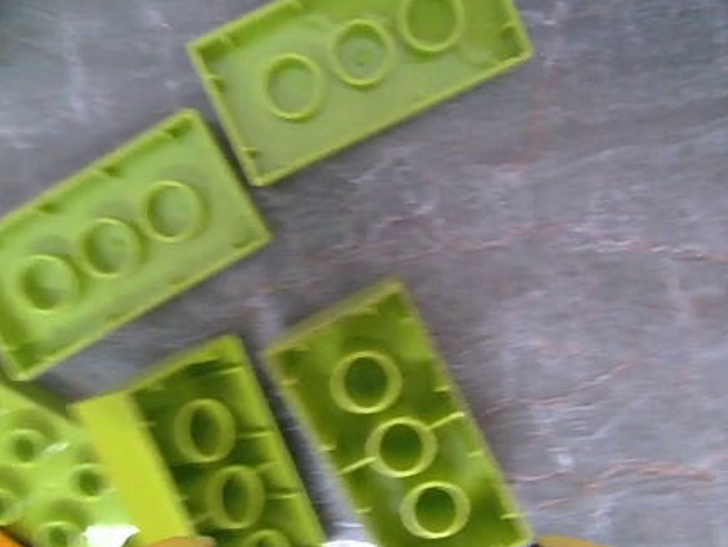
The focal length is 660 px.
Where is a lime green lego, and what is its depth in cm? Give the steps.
Pixel: (158, 215)
Edges: (65, 182), (143, 312)
Size in pixels = √((143 − 65)² + (312 − 182)²) = 152 px
Real size ≈ 3.2 cm
Distance = focal length × real size ÷ size in pixels = 660 × 3.2 ÷ 152 = 13.9 cm
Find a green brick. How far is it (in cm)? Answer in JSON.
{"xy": [415, 24], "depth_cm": 13.9}
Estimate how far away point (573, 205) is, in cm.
15.4
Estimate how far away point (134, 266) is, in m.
0.14
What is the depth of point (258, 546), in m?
0.15
